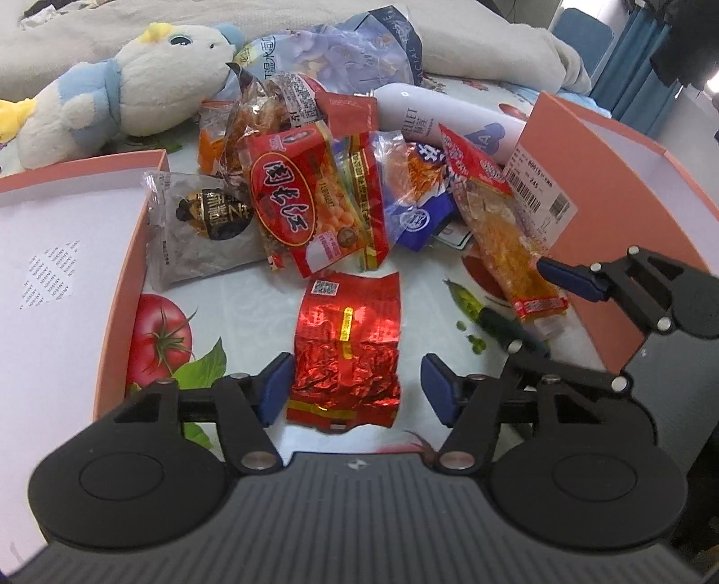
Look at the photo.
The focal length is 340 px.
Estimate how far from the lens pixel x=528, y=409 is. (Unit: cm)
8.8 cm
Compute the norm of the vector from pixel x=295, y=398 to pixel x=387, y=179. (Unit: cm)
15.0 cm
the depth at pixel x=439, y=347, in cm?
19.6 cm
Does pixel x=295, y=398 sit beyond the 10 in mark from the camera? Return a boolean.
false
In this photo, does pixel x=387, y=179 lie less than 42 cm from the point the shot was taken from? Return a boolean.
true
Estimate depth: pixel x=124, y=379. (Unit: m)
0.140 m
